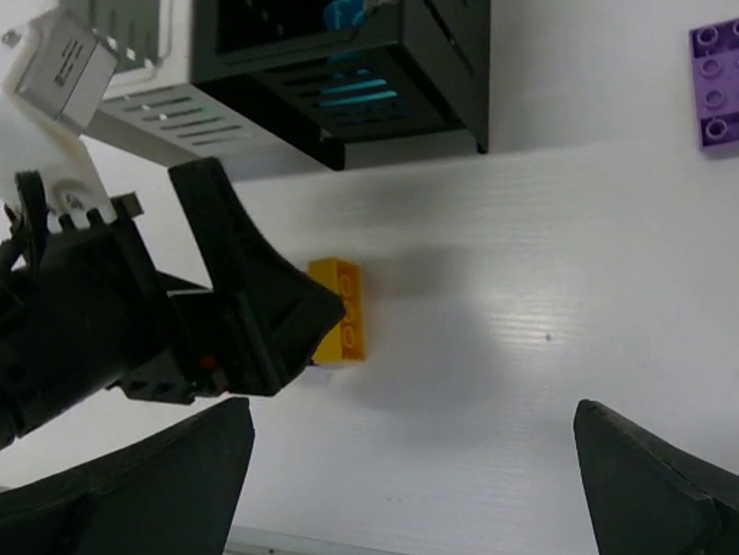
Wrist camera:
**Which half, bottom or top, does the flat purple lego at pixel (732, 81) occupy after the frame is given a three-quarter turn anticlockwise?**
bottom

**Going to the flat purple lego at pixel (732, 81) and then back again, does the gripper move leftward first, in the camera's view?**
no

